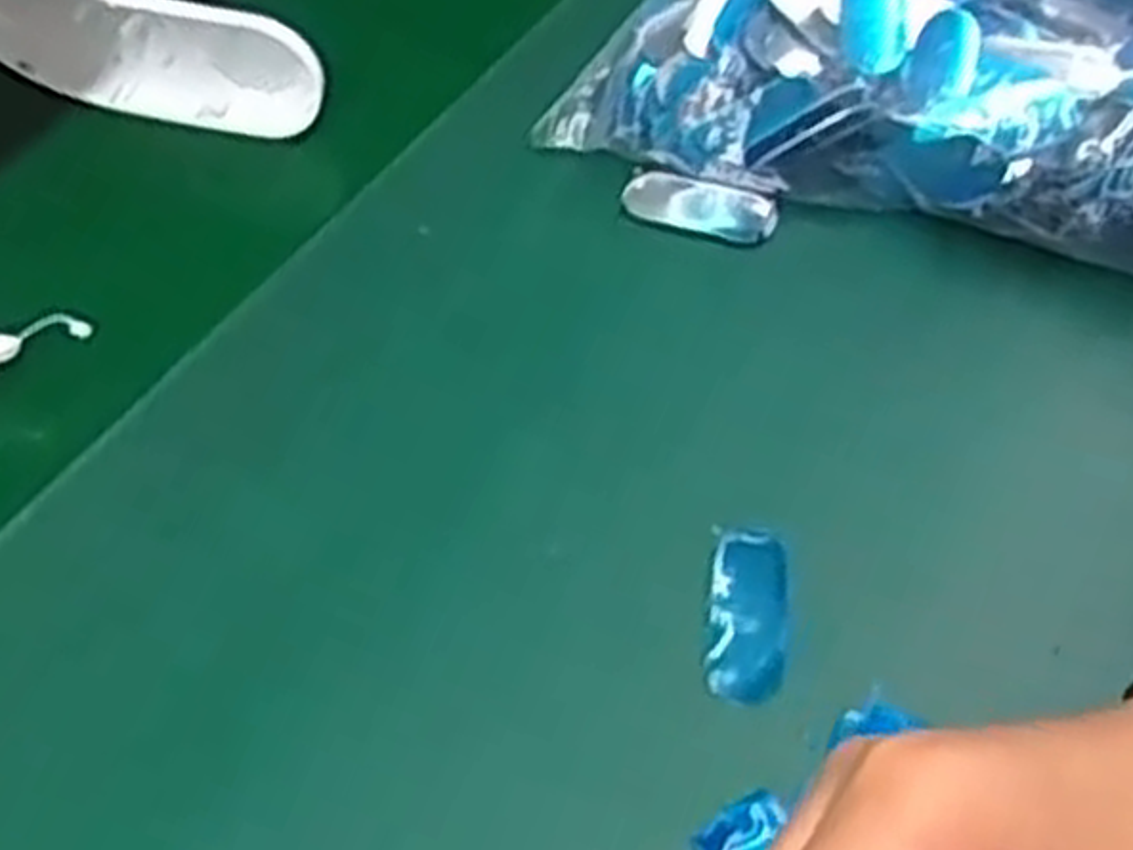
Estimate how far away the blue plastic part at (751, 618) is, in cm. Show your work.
Endpoints: (750, 531), (743, 704)
True size ≈ 5.4 cm
Size in pixels = sqrt((750 - 743)^2 + (704 - 531)^2) = 173 px
Focal length ≈ 1510 px
Depth = focal length * true size / size in pixels = 1510 * 5.4 / 173 = 47.1 cm
